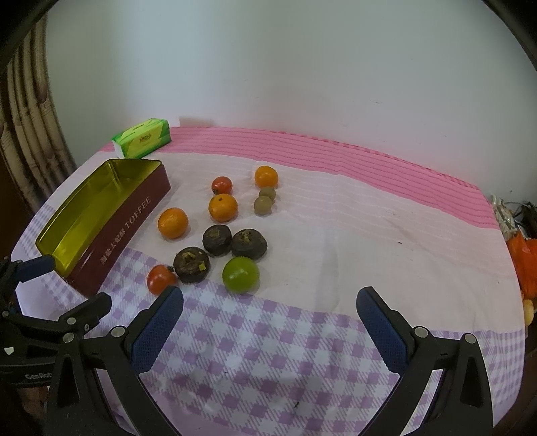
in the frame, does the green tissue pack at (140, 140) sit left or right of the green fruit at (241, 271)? left
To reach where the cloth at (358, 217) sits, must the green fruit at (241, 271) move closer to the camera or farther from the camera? farther
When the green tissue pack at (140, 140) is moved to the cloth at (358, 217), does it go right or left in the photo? right
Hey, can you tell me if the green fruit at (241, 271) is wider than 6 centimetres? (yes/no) no
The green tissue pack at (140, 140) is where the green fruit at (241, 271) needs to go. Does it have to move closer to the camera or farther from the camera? farther
